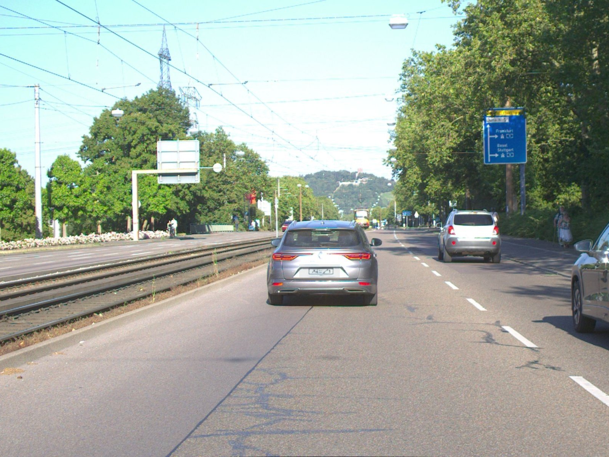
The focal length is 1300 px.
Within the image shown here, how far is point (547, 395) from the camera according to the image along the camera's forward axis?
11.3 metres

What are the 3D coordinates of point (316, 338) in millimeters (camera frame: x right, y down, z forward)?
(150, 1367, 16268)

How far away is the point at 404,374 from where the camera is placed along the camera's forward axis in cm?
1254

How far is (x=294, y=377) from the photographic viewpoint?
12352 mm

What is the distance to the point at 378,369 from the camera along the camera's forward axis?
1312 cm

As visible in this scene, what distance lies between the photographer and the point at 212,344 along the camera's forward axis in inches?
608

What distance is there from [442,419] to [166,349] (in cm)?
578

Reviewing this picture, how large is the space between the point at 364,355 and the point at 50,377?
3792mm

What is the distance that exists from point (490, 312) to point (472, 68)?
33.5 m

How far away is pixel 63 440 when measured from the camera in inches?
346

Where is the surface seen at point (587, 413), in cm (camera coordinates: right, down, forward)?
(224, 145, 1029)

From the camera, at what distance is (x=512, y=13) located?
180ft

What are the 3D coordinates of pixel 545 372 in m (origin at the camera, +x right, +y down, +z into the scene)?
(2.44, 1.45, 13.19)

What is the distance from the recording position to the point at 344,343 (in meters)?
15.7

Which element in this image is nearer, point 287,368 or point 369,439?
point 369,439

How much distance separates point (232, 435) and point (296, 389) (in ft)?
8.27

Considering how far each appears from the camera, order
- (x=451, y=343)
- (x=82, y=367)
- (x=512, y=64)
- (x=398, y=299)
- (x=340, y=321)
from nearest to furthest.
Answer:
(x=82, y=367) → (x=451, y=343) → (x=340, y=321) → (x=398, y=299) → (x=512, y=64)

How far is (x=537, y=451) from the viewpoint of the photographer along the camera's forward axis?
8.54 m

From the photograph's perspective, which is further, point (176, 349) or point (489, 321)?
point (489, 321)

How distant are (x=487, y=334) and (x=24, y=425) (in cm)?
908

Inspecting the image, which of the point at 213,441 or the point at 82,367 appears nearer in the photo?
the point at 213,441

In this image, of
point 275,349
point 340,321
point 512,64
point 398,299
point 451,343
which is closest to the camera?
point 275,349

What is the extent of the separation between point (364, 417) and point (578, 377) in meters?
3.77
